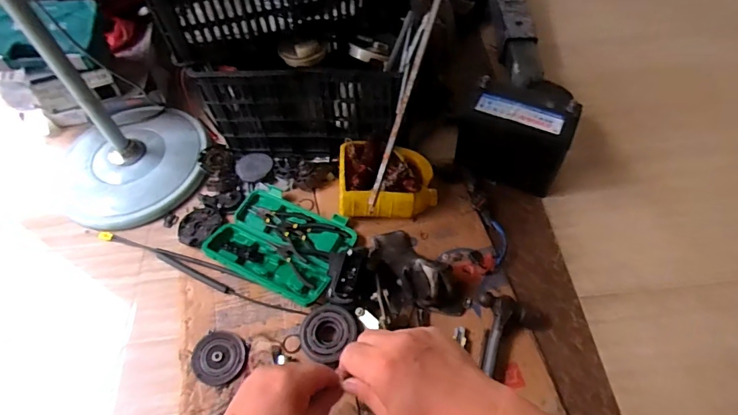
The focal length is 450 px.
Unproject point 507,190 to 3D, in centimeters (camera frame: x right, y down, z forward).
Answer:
(33.6, -4.2, 109.0)

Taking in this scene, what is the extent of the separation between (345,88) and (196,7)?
0.35 m

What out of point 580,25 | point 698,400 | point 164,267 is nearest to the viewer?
point 698,400

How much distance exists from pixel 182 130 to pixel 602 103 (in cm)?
115.0

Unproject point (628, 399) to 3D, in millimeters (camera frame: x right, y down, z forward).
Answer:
(481, 356, 833)

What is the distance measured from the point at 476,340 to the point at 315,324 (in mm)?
319

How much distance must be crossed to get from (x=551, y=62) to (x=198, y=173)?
41.99 inches

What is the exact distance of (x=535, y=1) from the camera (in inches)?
62.54

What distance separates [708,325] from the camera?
901 mm

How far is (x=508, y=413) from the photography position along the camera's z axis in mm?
309

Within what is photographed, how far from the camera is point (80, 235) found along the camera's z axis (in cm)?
107.4

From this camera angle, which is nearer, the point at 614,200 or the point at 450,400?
the point at 450,400

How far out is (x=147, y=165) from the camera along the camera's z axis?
116.6 cm

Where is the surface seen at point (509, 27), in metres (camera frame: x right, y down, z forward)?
(0.407, -0.523, 1.303)

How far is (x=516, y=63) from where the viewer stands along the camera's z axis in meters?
1.22

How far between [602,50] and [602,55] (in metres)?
0.03

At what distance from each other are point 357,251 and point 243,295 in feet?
0.89

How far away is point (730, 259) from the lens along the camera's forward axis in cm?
100.4

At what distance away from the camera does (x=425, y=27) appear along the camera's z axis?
2.552ft

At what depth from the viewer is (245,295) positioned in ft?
3.15

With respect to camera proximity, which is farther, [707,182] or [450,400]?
[707,182]

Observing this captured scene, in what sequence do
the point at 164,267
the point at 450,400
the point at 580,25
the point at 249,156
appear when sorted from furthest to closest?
the point at 580,25
the point at 249,156
the point at 164,267
the point at 450,400

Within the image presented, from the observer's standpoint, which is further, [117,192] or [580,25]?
[580,25]
